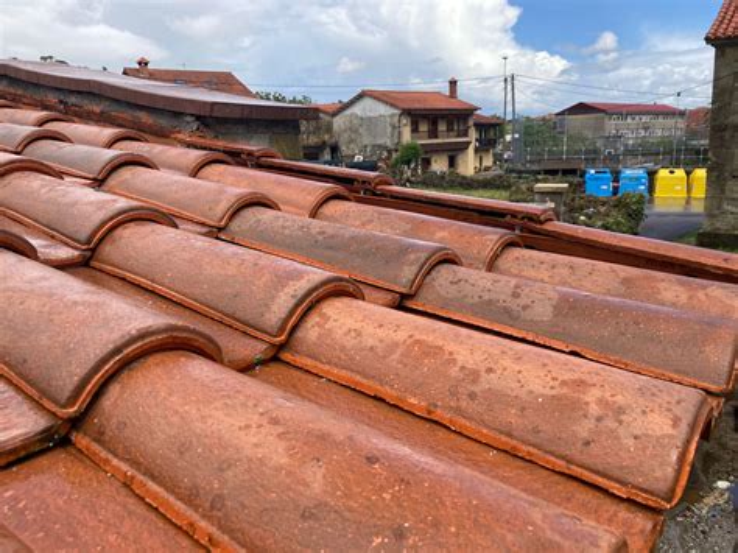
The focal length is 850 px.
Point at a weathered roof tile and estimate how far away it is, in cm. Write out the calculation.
Position in the image: (221, 282)
Opposite edges: (97, 248), (358, 295)
Size in the image = sqrt((358 - 97)**2 + (295 - 248)**2) = 265 px
Actual size ~ 25.9 cm
Depth = focal length * actual size / size in the image = 850 * 25.9 / 265 = 83.1 cm
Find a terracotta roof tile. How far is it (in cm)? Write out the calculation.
Position in the image: (513, 394)
Opposite edges: (298, 326), (693, 454)
Size in the image = sqrt((693 - 298)**2 + (454 - 326)**2) = 415 px
Actual size ~ 39.5 cm
Depth = focal length * actual size / size in the image = 850 * 39.5 / 415 = 80.9 cm
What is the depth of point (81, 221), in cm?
84.2
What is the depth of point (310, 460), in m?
0.793
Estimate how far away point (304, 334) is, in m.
0.821
